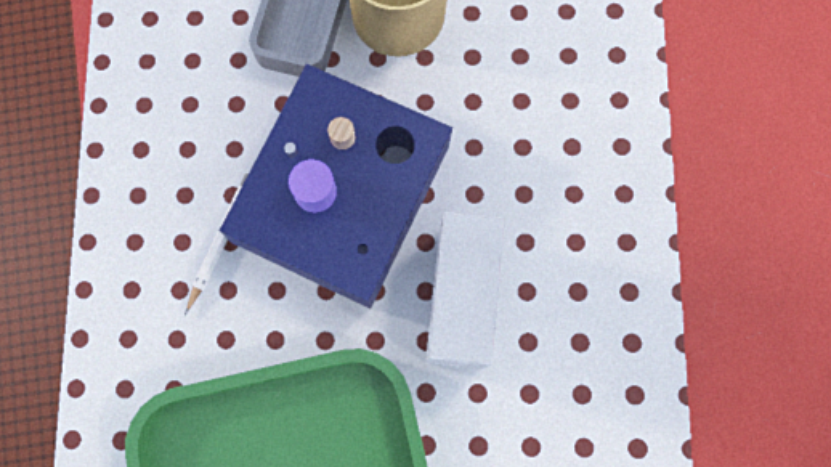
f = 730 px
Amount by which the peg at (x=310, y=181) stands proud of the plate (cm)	2
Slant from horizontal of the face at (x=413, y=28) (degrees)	90
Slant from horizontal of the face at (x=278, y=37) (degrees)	0
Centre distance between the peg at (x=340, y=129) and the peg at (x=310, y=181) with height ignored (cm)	3
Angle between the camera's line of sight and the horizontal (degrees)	77
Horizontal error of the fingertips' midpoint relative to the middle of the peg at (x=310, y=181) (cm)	13
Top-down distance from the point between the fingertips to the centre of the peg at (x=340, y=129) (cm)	16
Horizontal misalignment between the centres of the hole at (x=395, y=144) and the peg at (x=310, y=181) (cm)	5
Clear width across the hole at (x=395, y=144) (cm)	2
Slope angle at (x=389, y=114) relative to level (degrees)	0
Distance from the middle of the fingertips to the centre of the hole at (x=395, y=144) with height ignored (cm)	15
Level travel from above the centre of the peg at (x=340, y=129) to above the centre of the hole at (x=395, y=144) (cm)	3
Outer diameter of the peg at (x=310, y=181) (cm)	2
